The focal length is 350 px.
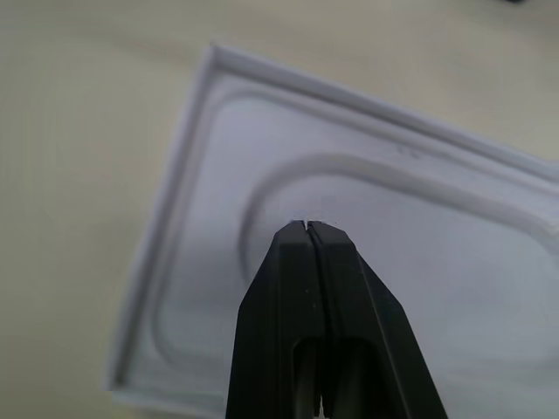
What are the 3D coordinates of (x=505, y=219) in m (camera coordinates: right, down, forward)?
(0.093, 0.004, 0.138)

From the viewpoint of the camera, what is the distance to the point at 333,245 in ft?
0.244

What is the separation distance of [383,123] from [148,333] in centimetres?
10.7

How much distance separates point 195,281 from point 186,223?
0.017 meters

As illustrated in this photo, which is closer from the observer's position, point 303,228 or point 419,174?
point 303,228

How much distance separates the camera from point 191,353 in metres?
0.089

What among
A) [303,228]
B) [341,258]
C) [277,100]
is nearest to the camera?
[341,258]

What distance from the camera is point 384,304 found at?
2.53 inches

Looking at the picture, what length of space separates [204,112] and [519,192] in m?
0.128

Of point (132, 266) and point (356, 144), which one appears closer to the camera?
point (132, 266)

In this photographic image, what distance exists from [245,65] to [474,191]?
100 millimetres

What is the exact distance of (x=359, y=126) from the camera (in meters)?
0.128

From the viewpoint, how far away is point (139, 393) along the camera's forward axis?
81 millimetres

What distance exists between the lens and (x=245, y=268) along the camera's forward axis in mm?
100

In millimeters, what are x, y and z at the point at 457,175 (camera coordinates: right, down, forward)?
(72, -14, 135)

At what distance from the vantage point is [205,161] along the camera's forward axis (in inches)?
4.30

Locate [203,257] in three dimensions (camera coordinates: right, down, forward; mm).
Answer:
(-20, 14, 99)

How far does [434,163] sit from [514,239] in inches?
1.83

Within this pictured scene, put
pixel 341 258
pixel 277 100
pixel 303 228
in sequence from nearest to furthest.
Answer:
pixel 341 258
pixel 303 228
pixel 277 100

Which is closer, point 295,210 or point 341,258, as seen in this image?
point 341,258

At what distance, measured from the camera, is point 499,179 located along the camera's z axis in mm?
139

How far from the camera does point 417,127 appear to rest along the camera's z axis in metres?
0.134

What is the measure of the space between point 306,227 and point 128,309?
50 mm
